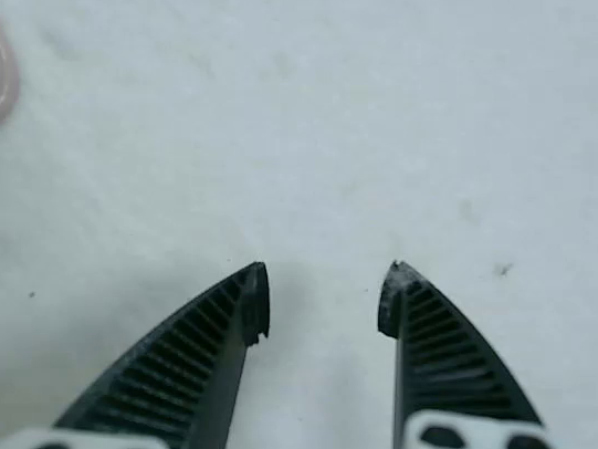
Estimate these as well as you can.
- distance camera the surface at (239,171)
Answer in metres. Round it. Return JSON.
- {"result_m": 0.18}
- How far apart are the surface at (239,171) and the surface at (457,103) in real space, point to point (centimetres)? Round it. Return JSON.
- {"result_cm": 9}
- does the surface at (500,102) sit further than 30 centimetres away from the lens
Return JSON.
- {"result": false}
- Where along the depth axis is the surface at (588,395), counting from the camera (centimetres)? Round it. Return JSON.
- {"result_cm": 19}
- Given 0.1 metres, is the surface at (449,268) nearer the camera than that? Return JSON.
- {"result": false}
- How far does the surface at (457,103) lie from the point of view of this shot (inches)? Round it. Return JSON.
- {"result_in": 8}
